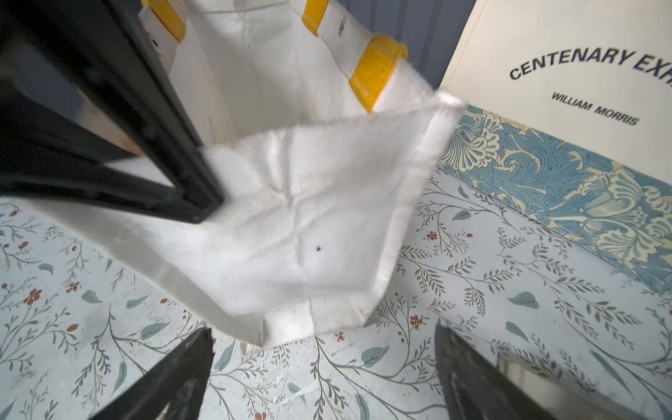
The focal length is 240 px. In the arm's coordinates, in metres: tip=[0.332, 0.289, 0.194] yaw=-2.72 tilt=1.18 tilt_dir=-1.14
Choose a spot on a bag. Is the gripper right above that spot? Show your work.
Bag: pixel (325, 127)
Going straight down, the gripper lands at: (329, 390)
Error right in the image ~ 0.000 m
Error up in the image ~ 0.054 m
Image right, in the arm's axes = (cos(yaw), sin(yaw)) = (cos(-2.72), sin(-2.72)) = (-0.912, -0.409)
Image up, in the arm's axes = (-sin(yaw), cos(yaw)) = (0.409, -0.912)
Move = error right * image right + error up * image up = 0.000 * (-0.912, -0.409) + 0.054 * (0.409, -0.912) = (0.022, -0.049) m
Target = tip + move = (0.332, 0.289) + (0.022, -0.049) = (0.354, 0.240) m
Length of the move = sqrt(0.022**2 + (-0.049)**2) = 0.054 m
Lined up (within 0.02 m)? 0.054 >= 0.02, so no
